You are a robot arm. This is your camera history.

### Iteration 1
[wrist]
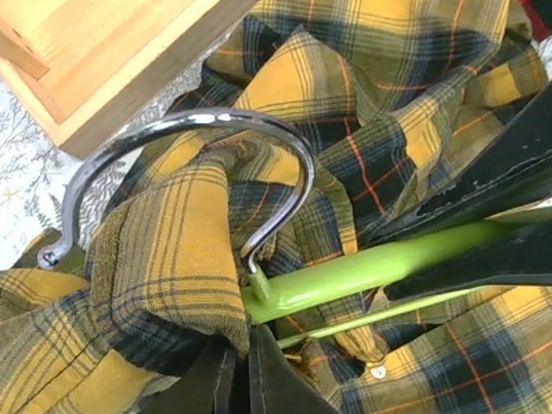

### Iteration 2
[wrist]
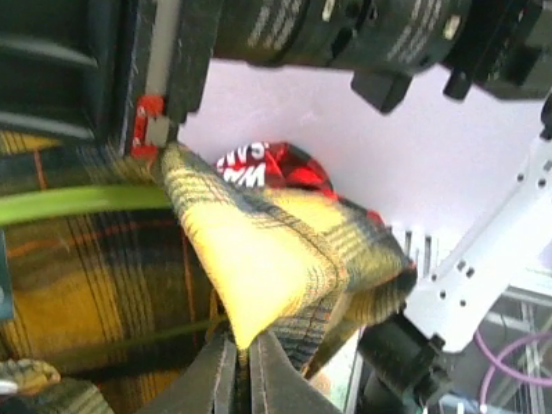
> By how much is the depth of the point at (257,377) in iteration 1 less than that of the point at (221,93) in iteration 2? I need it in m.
0.667 m
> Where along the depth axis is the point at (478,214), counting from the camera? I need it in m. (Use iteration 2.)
0.788 m
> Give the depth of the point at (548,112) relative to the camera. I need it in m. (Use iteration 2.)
0.443 m
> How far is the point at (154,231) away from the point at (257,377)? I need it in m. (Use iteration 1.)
0.049 m
